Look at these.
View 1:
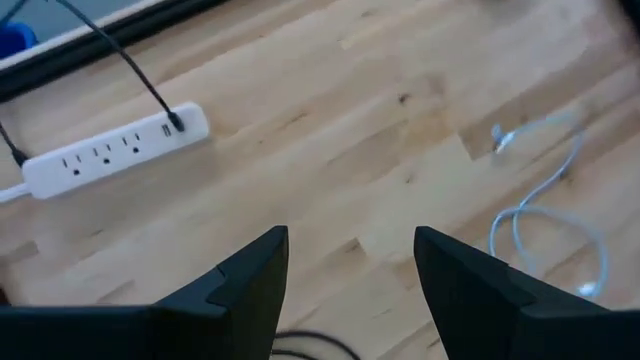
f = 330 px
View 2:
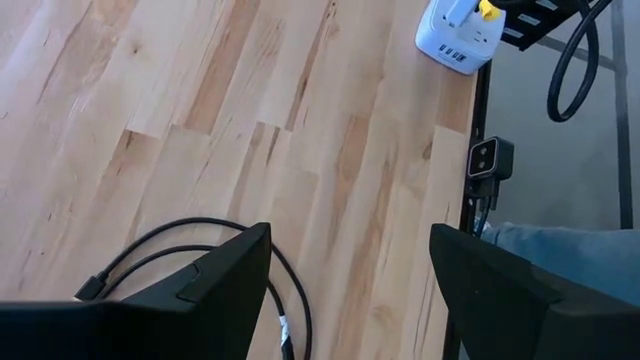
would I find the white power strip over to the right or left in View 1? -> Left.
